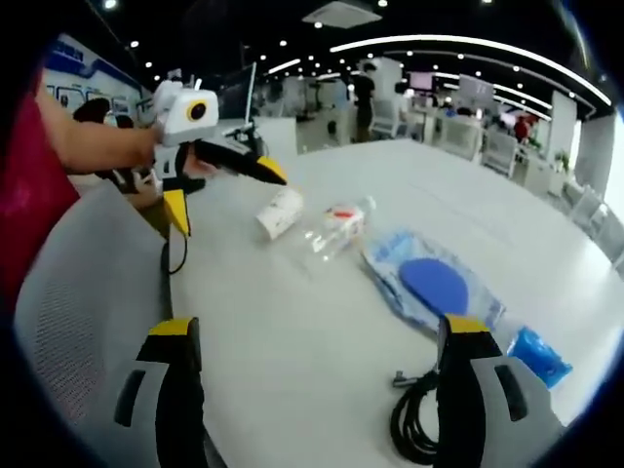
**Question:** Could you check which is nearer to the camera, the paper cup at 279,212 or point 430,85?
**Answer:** paper cup at 279,212

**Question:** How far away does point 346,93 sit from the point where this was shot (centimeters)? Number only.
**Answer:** 338.2

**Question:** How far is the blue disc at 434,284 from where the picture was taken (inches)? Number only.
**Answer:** 9.2

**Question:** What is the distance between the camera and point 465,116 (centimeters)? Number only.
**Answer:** 214.2

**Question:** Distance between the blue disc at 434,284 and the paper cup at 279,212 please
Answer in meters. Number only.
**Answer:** 0.252

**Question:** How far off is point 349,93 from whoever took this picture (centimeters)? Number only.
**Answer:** 334.6

